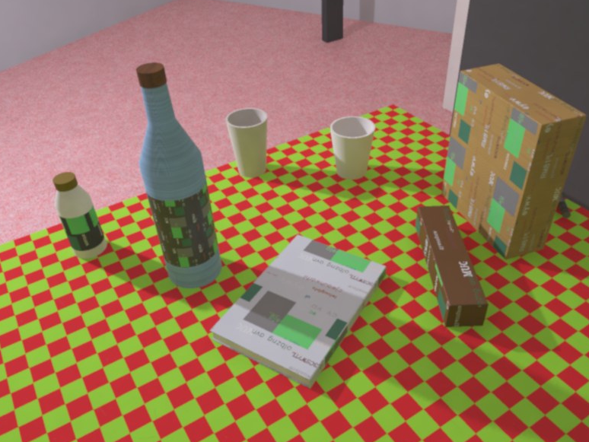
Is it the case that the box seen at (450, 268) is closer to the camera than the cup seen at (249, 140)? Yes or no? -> yes
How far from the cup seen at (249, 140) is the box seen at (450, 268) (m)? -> 0.394 metres
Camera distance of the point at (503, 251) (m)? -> 0.744 metres
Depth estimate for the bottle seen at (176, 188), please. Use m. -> 0.628 metres
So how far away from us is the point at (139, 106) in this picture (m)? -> 2.763 metres
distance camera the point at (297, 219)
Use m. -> 0.840 metres
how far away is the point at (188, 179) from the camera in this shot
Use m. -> 0.629 metres
